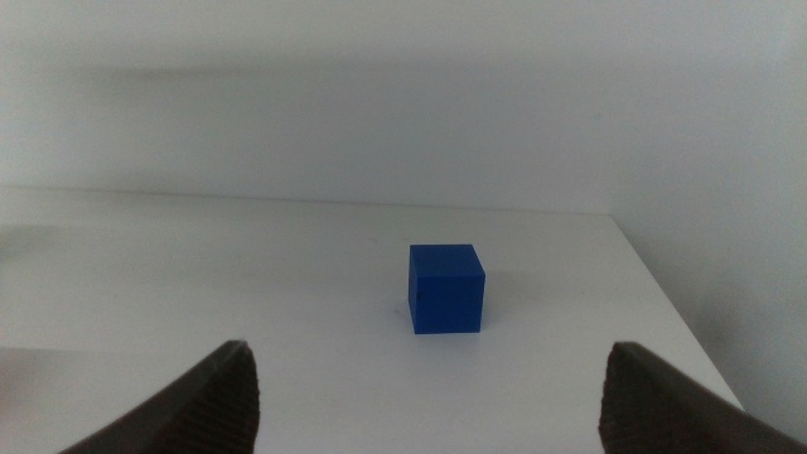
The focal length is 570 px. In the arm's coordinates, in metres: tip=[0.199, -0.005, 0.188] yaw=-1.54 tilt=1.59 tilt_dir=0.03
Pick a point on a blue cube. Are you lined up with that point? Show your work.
Blue cube: pixel (447, 273)
Going straight down, the gripper lands: below the picture
Error right in the picture ~ 0.026 m
Error up in the picture ~ 0.277 m
Picture right, in the arm's axes = (cos(yaw), sin(yaw)) = (cos(-1.54), sin(-1.54)) = (0.031, -1.000)
Picture up, in the arm's axes = (-sin(yaw), cos(yaw)) = (1.000, 0.031)
Move = error right * picture right + error up * picture up = 0.026 * (0.031, -1.000) + 0.277 * (1.000, 0.031) = (0.278, -0.017) m
Target = tip + move = (0.199, -0.005) + (0.278, -0.017) = (0.477, -0.022) m
Distance to move = sqrt(0.278**2 + (-0.017)**2) = 0.279 m
Lined up (within 0.02 m)? 0.279 >= 0.02, so no
